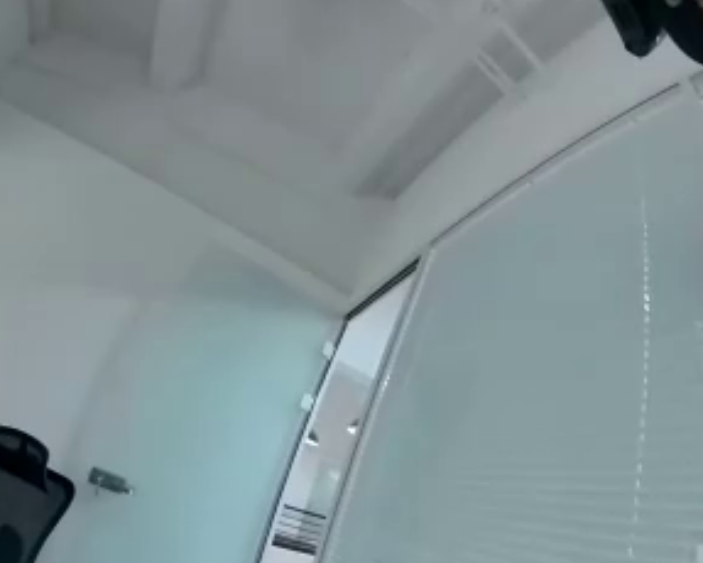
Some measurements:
**Question:** For this image, is the camera closer to point (236, 155) or not, when compared with point (312, 461)? Answer yes or no.
**Answer:** no

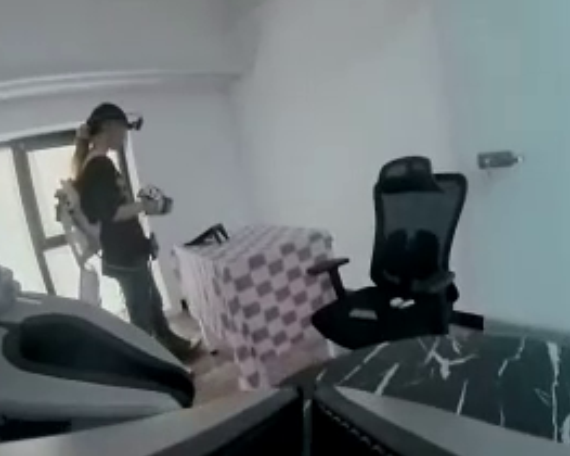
**Question:** For this image, is the camera closer to point (343, 231) or not, when compared with point (376, 391)? Answer yes or no.
**Answer:** no

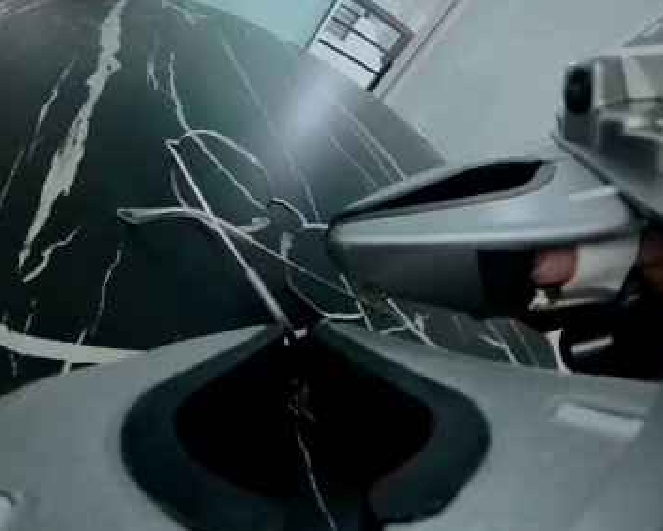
**Question:** For this image, is the camera closer to point (524, 104) or not, when compared with point (55, 27)? Answer yes or no.
**Answer:** no

